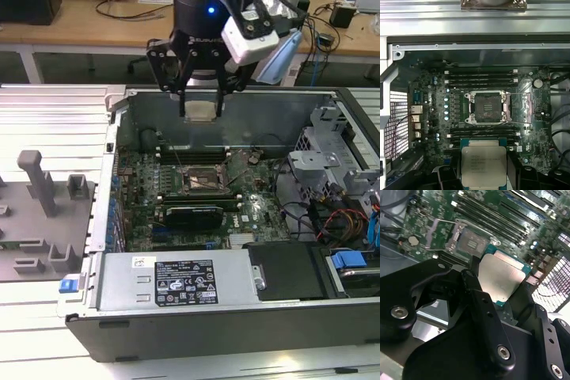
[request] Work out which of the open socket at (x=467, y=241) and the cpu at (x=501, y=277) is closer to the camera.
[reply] the cpu
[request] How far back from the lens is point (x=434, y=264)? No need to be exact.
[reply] approx. 10 cm
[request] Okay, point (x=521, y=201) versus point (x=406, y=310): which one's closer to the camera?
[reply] point (x=406, y=310)
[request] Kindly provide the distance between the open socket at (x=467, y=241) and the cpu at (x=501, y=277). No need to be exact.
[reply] approx. 21 cm
